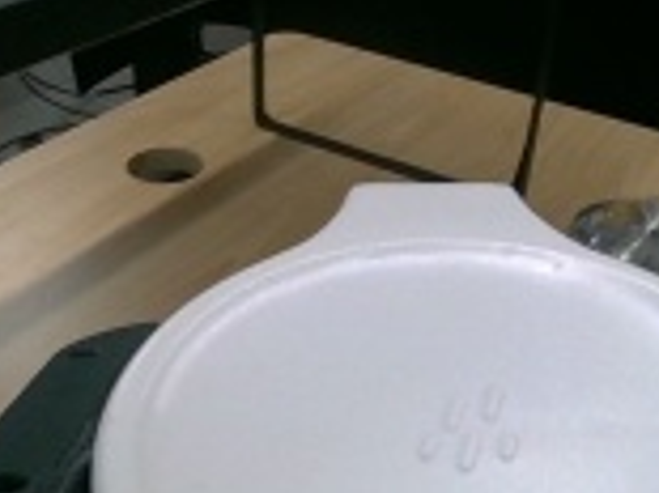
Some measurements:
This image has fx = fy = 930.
depth gap point (235, 95) vs point (627, 439) - 69 cm
range to point (197, 278) - 52 cm
larger camera distance point (214, 189) or point (520, 380) - point (214, 189)
3D dist point (265, 214) to point (627, 439) - 52 cm
point (252, 231) camera depth - 57 cm
camera depth of point (265, 214) - 59 cm
